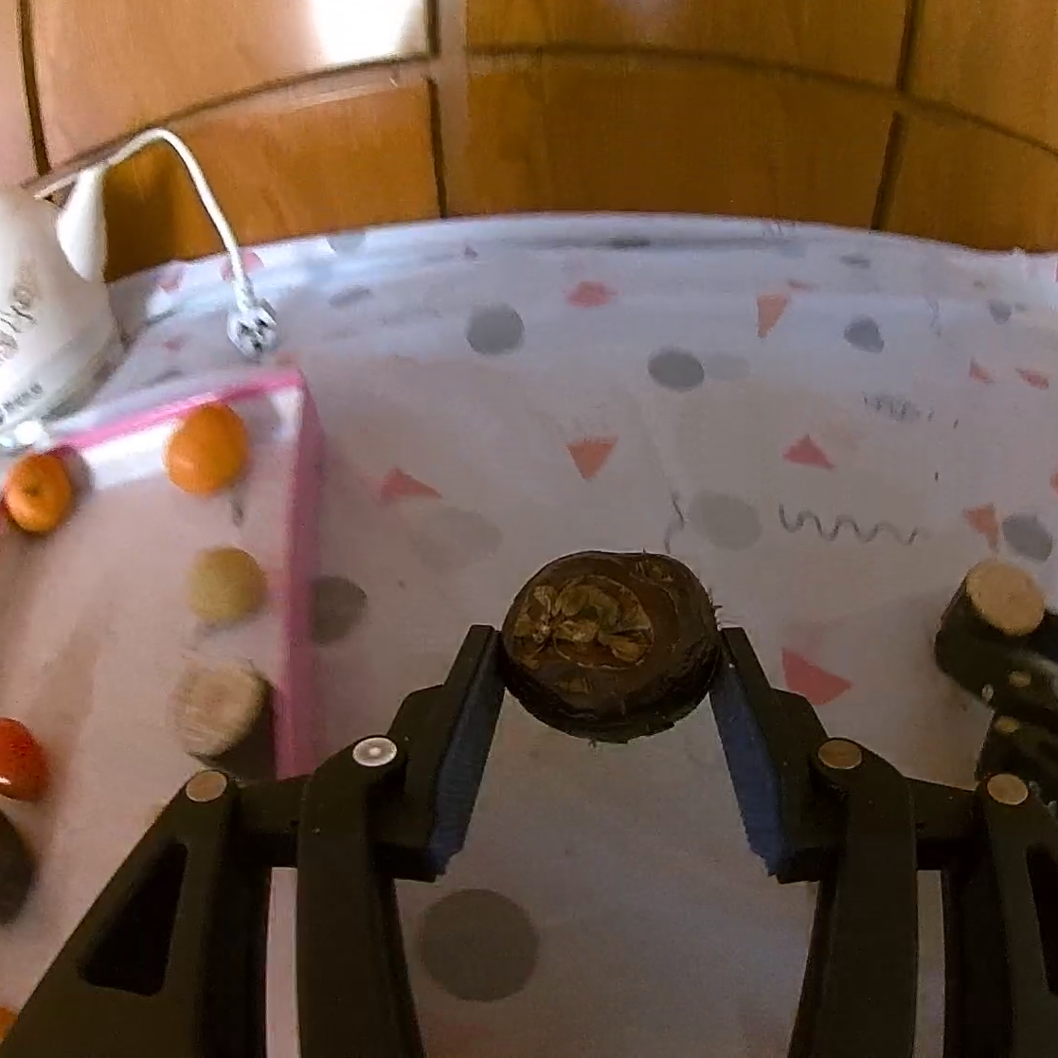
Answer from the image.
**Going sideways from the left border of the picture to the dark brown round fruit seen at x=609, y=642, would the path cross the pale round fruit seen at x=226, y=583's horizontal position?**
yes

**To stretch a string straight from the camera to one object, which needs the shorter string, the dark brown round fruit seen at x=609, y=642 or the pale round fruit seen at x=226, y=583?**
the dark brown round fruit

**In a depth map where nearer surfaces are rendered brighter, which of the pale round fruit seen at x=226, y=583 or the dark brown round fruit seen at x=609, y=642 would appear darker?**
the pale round fruit

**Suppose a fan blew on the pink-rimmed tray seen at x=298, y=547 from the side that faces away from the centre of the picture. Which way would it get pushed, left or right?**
right

